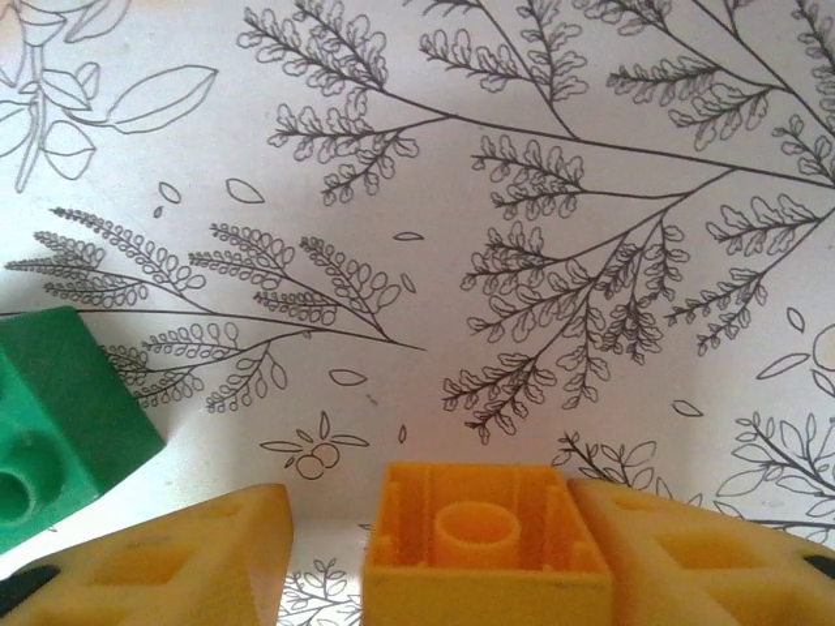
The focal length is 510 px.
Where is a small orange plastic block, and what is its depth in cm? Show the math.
Location: (509, 548)
Edge pixels: (369, 544), (595, 544)
Size in pixels = 595 - 369 = 226 px
True size ≈ 3.2 cm
Distance = focal length * true size / size in pixels = 510 * 3.2 / 226 = 7.2 cm
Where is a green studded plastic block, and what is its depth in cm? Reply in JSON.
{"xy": [76, 433], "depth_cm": 7.8}
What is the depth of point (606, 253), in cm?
8.7
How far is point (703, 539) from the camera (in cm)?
7.1
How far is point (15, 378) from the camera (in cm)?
7.4
